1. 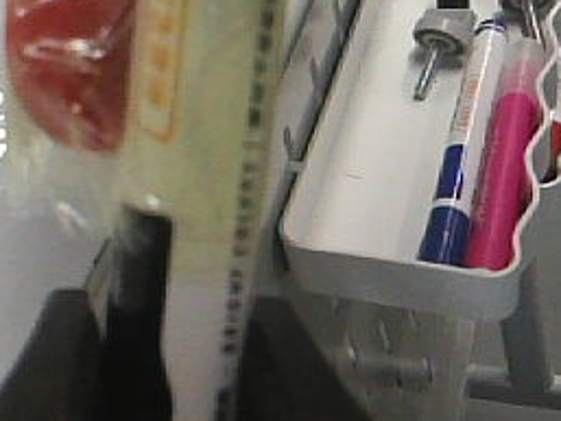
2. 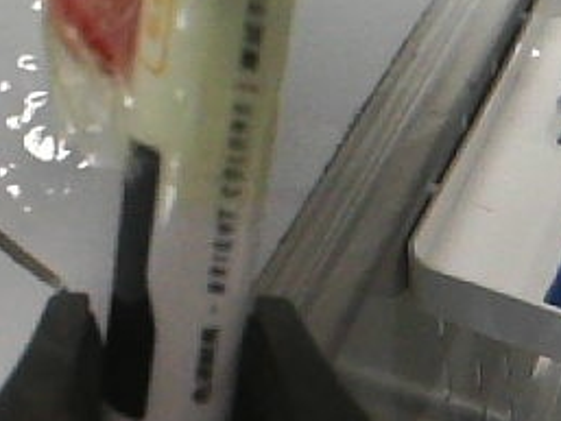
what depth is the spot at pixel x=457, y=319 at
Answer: Estimated at 16.5 inches.
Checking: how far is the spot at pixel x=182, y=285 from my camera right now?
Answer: Around 4.4 inches.
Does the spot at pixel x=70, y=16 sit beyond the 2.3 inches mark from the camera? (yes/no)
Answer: yes
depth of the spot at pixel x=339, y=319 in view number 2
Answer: Close to 8.7 inches.
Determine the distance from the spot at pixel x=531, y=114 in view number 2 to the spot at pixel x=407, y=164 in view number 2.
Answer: Somewhere around 10.5 inches.
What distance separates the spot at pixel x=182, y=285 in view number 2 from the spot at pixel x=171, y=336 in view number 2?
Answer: Roughly 0.2 inches.
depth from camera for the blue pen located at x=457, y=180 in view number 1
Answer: Approximately 16.8 inches.
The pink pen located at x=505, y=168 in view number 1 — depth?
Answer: 16.8 inches, roughly.
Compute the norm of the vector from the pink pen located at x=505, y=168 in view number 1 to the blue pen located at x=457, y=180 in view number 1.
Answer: Around 0.7 inches, point to point.
